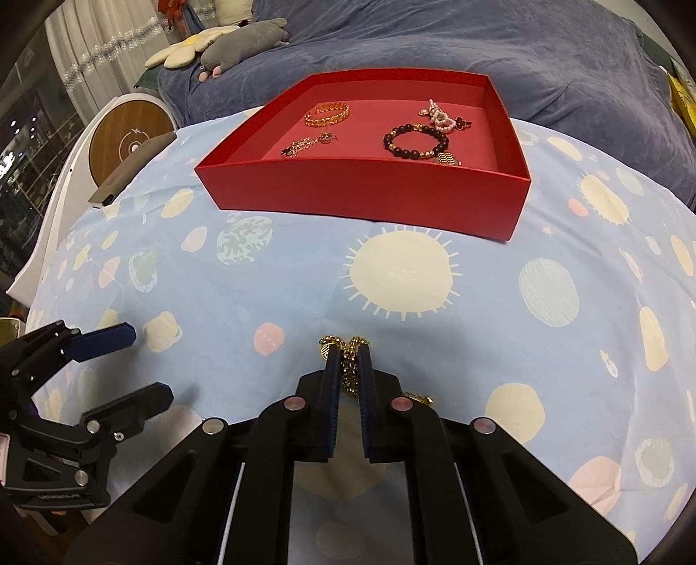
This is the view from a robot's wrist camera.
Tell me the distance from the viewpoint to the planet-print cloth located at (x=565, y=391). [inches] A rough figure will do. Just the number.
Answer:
4
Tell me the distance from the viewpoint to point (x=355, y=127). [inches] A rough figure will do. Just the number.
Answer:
10
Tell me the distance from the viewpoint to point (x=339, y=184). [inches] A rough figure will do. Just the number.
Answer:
6
